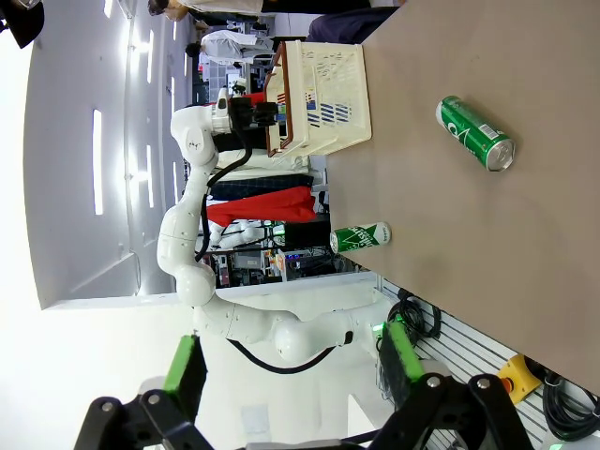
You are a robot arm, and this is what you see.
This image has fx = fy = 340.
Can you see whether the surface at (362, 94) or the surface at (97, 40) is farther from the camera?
the surface at (97, 40)
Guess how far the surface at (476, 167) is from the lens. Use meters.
0.451 m
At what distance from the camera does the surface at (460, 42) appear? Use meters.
0.422 m
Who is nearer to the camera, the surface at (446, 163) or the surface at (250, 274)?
the surface at (446, 163)
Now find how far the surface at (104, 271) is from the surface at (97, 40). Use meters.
2.460 m
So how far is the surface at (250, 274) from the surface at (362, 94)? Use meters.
3.919 m
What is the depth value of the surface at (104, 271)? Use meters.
3.147 m
